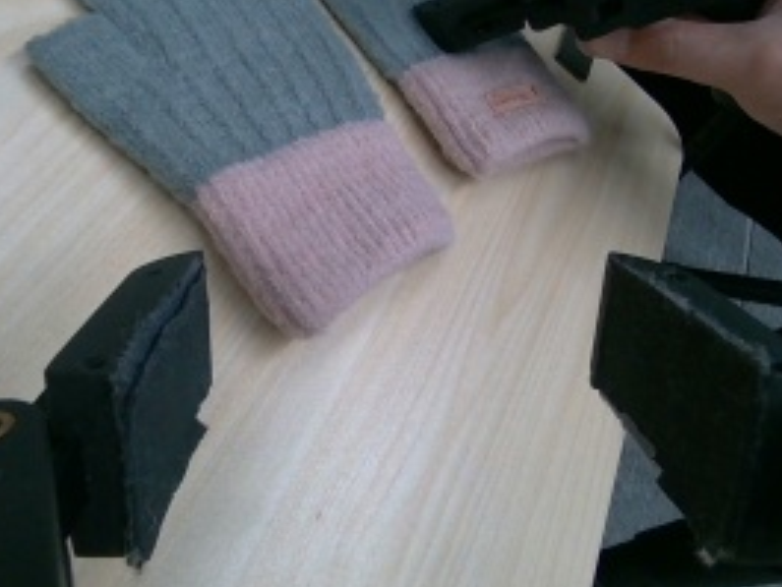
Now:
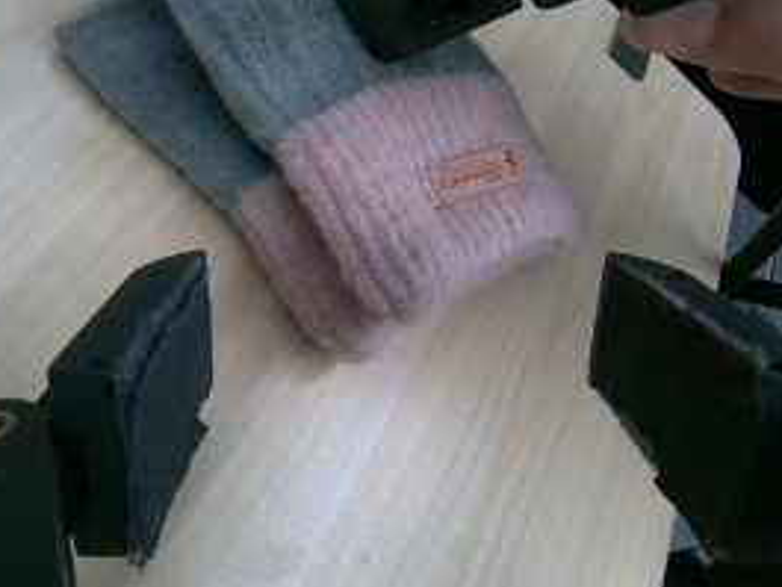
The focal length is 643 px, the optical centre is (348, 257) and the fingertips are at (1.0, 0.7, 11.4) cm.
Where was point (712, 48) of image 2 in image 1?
[627, 56]
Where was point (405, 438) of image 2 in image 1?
[356, 407]
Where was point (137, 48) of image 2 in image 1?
[102, 60]
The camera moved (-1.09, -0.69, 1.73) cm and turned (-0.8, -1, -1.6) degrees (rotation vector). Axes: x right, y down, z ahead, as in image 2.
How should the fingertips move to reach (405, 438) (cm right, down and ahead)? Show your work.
In image 1: (356, 407)
Lens distortion: small
With the camera's turn undone = (356, 407) rotated by (0.8, 1, 1.6) degrees = (363, 398)
Shift in x = 363 - 405 = -42 px
Pixels from centre = 363 - 348 = 15 px
Depth = (focal length × move right - pixels from centre × move ahead) / shift = (643 × (-1.09) - 15 × 1.73) / (-42) = (-700.87 - 25.95) / (-42) = -726.82 / (-42) = 17.3 cm
Right of the camera = (x - centre x) × depth / focal length = (405 - 348) × 17.3 / 643 = 1.5 cm
Down from the camera = (y - centre y) × depth / focal length = (438 - 257) × 17.3 / 643 = 4.9 cm
From the fingertips = (right, down, depth) - fingertips = (1.5, 4.9, 17.3) - (1.0, 0.7, 11.4) = (0.5, 4.2, 5.9) cm
Between the fingers? no
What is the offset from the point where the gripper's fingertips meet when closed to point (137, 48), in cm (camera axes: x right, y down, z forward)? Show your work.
In image 1: (102, 60)
Lens distortion: small
With the camera's turn undone = (102, 60) rotated by (0.8, 1, 1.6) degrees = (119, 45)
Shift in x = 119 - 137 = -18 px
Pixels from centre = 119 - 348 = -229 px
Depth = (focal length × move right - pixels from centre × move ahead) / shift = (643 × (-1.09) - (-229) × 1.73) / (-18) = (-700.87 - (-396.17)) / (-18) = -304.7 / (-18) = 16.9 cm
Right of the camera = (x - centre x) × depth / focal length = (137 - 348) × 16.9 / 643 = -5.5 cm
Down from the camera = (y - centre y) × depth / focal length = (48 - 257) × 16.9 / 643 = -5.5 cm
From the fingertips = (right, down, depth) - fingertips = (-5.5, -5.5, 16.9) - (1.0, 0.7, 11.4) = (-6.5, -6.2, 5.5) cm
Between the fingers? no
